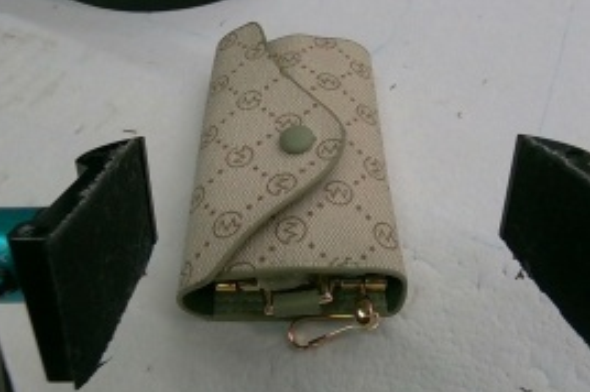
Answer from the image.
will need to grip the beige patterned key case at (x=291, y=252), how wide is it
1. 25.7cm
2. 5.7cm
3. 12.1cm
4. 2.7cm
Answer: 2
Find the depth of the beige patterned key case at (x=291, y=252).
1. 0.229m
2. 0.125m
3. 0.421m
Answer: 2
